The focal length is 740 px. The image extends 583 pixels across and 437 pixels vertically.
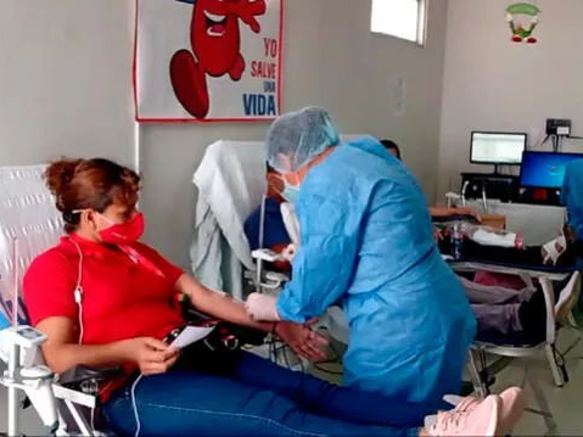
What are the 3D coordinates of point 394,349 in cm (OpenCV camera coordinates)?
(28, 35, 198)

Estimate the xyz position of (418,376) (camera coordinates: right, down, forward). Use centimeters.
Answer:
(34, 42, 199)

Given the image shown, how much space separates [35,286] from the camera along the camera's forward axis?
1778mm

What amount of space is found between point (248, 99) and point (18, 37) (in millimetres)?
1388

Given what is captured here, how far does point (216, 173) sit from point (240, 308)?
3.40ft

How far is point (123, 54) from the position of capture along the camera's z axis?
2750 millimetres

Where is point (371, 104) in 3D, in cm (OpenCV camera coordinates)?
(52, -74, 481)

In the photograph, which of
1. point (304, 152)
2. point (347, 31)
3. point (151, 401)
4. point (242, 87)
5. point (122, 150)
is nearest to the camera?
point (151, 401)

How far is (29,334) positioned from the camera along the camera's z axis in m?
1.51

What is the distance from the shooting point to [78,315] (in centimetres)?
178

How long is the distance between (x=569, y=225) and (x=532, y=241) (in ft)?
0.98

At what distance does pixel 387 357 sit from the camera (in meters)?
1.99

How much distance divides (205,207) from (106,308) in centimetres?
135

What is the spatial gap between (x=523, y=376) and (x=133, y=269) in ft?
6.57

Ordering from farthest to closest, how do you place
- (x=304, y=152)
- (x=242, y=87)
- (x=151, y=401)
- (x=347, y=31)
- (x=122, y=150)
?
(x=347, y=31), (x=242, y=87), (x=122, y=150), (x=304, y=152), (x=151, y=401)

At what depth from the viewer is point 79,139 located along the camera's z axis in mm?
2590

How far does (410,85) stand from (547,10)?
1163mm

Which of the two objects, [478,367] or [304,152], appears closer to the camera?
[304,152]

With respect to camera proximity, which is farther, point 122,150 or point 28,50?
point 122,150

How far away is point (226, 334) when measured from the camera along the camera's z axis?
1955 millimetres

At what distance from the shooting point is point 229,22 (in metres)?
3.29

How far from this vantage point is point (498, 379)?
3198 millimetres

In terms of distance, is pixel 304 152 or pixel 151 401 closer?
pixel 151 401
